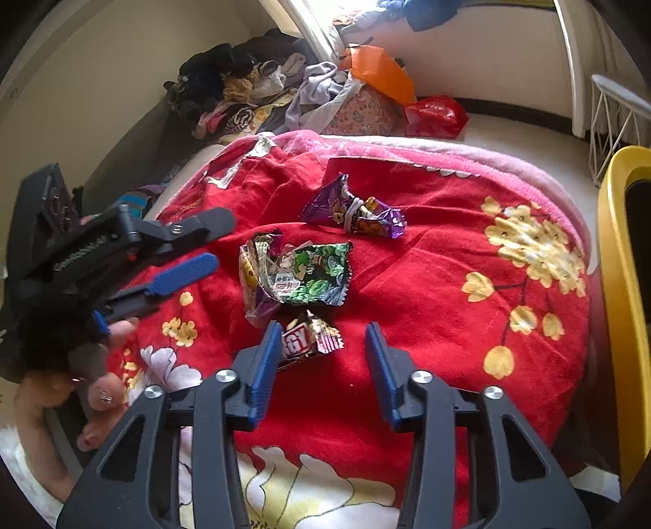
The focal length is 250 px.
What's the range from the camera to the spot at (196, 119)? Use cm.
119.8cm.
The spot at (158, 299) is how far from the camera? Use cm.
Around 14.9cm.
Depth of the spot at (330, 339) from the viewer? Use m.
Around 0.114m.
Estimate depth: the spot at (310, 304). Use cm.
Roughly 13.1cm.
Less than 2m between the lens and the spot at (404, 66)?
yes
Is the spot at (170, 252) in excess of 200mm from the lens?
no
